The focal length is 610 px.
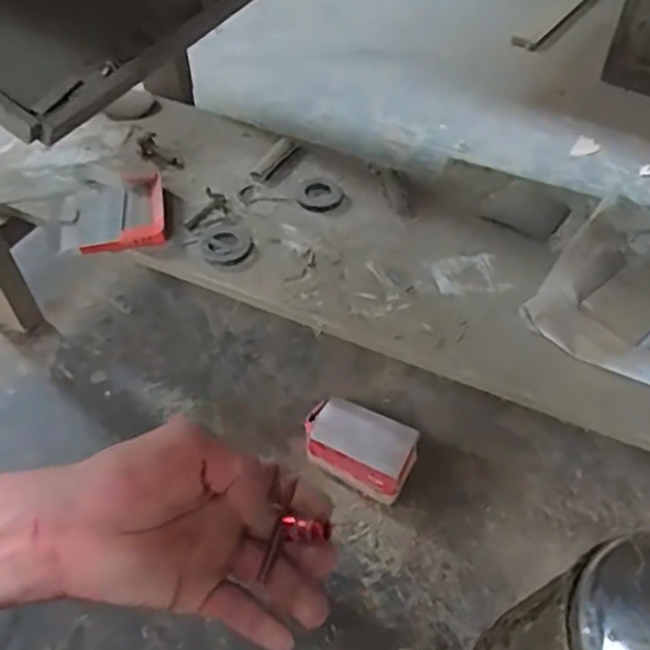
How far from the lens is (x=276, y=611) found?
1.063ft

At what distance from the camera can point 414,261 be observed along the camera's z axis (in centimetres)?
77.5

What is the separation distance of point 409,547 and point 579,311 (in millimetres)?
343

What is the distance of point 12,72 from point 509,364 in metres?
0.643

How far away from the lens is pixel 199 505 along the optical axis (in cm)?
32.3

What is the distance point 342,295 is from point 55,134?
0.353 metres

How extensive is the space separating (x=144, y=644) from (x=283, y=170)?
638 millimetres

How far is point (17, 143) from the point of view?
93.0 cm

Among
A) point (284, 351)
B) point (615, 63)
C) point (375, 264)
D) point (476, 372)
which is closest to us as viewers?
point (476, 372)

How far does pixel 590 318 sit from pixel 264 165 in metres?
0.503

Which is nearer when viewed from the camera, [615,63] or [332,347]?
[332,347]

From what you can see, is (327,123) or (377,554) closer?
(377,554)

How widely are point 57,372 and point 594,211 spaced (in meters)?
0.789

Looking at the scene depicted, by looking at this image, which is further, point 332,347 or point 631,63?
point 631,63

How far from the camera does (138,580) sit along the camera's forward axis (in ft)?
0.995

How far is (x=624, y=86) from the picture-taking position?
1.411 m

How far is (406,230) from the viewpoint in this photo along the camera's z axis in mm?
815

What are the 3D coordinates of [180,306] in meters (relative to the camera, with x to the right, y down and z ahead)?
(-0.225, -0.028, 0.947)

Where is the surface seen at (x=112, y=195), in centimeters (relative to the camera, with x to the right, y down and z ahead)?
(-30.1, -18.3, 85.6)

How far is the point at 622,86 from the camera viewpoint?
4.617 ft

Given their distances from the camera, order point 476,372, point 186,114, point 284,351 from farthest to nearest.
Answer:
point 186,114, point 284,351, point 476,372

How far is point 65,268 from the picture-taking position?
0.998 metres

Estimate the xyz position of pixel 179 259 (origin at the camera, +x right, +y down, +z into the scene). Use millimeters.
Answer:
(-185, -84, 770)
